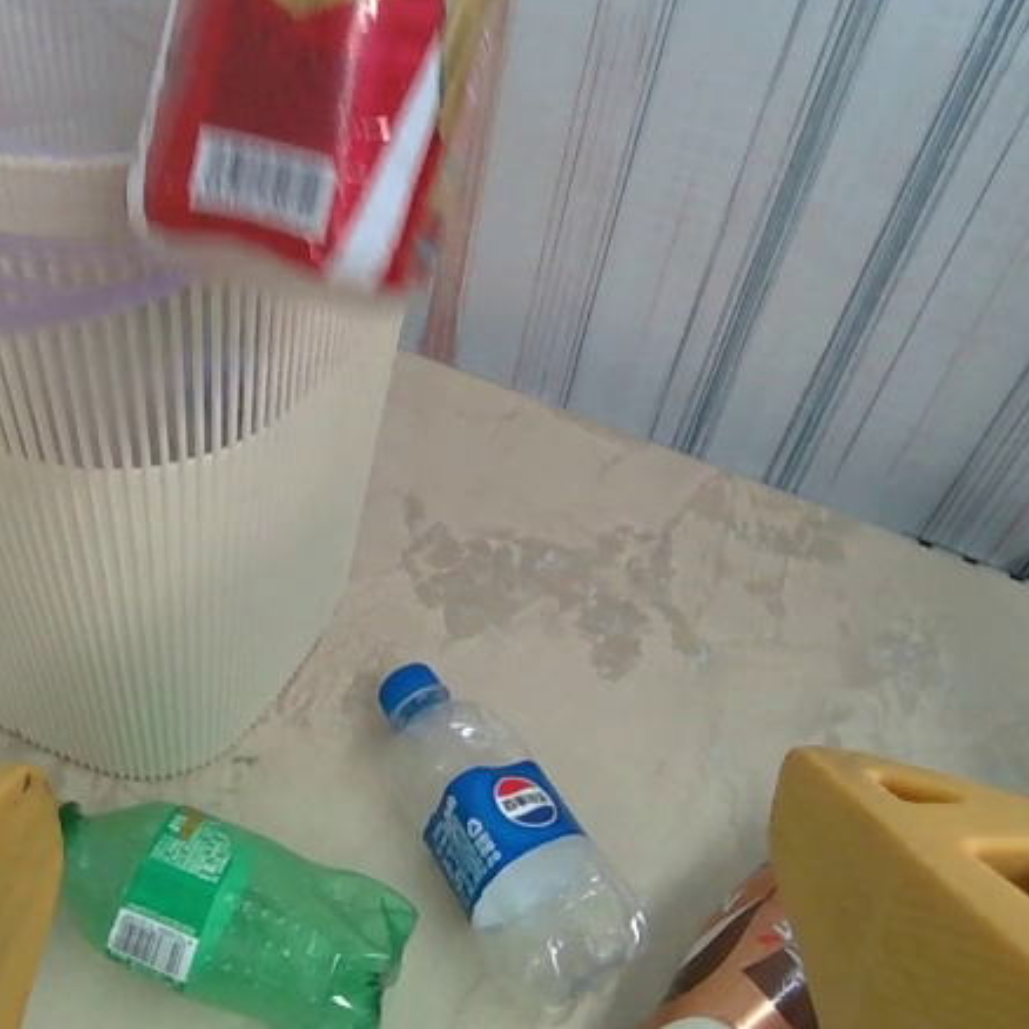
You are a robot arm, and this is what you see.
- Shove the green bottle @ <285, 940> away from the blue-capped bottle @ <557, 922>: does it go right or left in this picture?
- Left.
- In the camera image, is it false that the blue-capped bottle @ <557, 922> isn't on the green bottle @ <285, 940>'s left?
- No.
